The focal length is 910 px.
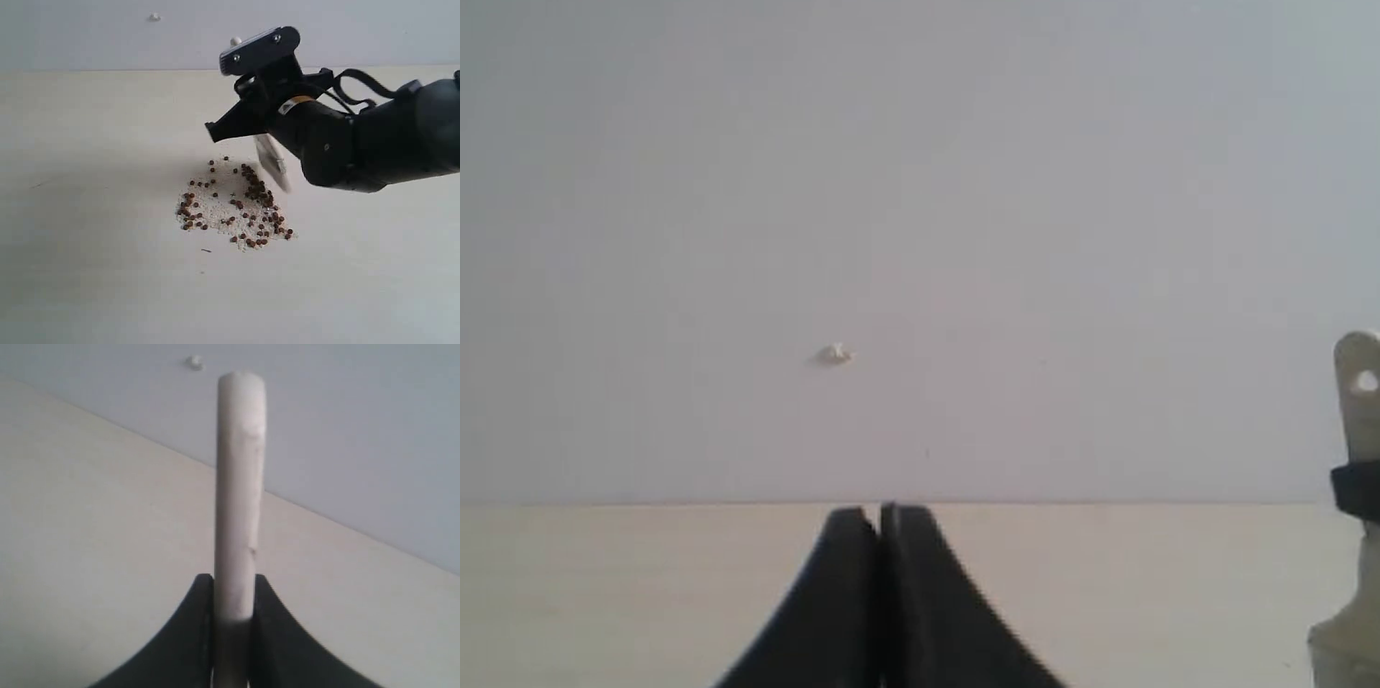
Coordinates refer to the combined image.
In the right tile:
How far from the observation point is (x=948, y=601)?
0.091m

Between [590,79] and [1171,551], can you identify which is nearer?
[590,79]

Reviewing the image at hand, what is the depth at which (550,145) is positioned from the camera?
0.591m

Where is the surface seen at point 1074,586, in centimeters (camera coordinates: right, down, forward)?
(10.7, 17.0, 64.9)

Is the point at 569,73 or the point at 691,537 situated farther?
the point at 691,537

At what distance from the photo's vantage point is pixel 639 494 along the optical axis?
68.4 cm

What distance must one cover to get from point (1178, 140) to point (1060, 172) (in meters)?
0.094

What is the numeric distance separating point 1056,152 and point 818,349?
0.229 metres

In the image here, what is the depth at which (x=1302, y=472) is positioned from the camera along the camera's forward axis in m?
0.840

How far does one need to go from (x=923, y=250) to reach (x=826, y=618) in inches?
23.65

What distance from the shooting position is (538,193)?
1.964ft

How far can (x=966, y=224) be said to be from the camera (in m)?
0.683

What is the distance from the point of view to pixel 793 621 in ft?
0.285

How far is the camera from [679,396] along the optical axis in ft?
2.195

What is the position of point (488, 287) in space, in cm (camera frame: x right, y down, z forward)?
(-29.4, -3.9, 61.0)

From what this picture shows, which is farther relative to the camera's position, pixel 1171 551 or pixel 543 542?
pixel 1171 551

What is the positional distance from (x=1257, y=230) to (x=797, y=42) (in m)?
0.391
